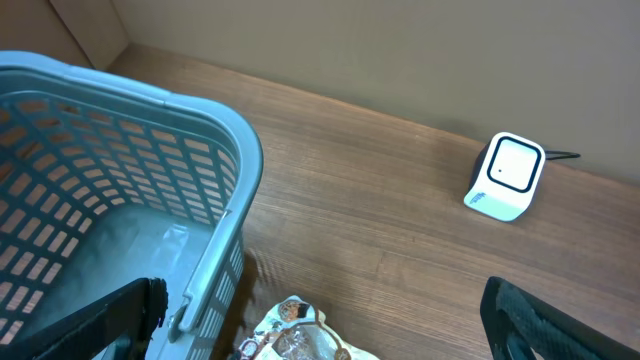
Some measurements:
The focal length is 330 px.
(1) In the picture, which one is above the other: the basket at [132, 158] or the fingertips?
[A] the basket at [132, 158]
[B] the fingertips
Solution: A
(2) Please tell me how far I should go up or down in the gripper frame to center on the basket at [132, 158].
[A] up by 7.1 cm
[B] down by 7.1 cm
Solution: B
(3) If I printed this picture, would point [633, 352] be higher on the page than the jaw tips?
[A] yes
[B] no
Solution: B
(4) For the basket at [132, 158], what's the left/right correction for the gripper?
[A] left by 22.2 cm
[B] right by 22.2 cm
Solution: A
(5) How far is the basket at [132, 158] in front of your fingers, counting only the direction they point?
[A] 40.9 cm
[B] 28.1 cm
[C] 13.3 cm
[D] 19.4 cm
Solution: B
